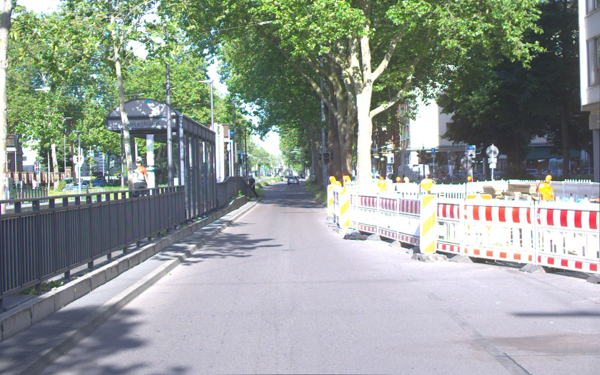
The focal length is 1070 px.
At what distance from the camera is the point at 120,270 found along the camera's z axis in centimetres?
1440

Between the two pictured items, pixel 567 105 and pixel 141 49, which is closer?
pixel 141 49

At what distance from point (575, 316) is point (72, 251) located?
5620mm

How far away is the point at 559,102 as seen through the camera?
60.5 meters

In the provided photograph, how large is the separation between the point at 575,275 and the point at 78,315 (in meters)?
8.25

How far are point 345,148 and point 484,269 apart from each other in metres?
52.1

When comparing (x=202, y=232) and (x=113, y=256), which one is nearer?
(x=113, y=256)

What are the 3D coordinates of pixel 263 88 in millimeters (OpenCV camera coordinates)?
(-2516, -6941, 79006)

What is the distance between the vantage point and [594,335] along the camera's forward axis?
10.2 m

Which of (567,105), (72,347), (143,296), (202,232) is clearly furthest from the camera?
(567,105)

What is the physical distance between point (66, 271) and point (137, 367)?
3530 millimetres

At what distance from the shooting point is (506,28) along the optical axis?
1828 inches

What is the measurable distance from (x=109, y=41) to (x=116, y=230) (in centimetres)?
637

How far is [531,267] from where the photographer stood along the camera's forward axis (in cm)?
1687

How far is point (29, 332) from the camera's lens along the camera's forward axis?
31.4ft

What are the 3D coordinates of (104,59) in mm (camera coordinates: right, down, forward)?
(-3902, -2484, 21640)

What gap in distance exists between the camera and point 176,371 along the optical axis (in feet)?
27.1

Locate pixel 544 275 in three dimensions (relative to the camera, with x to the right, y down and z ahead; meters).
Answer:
(3.70, 1.37, 16.06)

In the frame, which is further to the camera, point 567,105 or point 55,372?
point 567,105

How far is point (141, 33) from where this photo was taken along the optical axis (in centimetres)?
2100

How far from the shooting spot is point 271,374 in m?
8.22

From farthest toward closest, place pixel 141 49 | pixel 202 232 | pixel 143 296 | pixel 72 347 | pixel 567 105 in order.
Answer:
pixel 567 105 → pixel 202 232 → pixel 141 49 → pixel 143 296 → pixel 72 347

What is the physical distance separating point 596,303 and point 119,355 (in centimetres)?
620
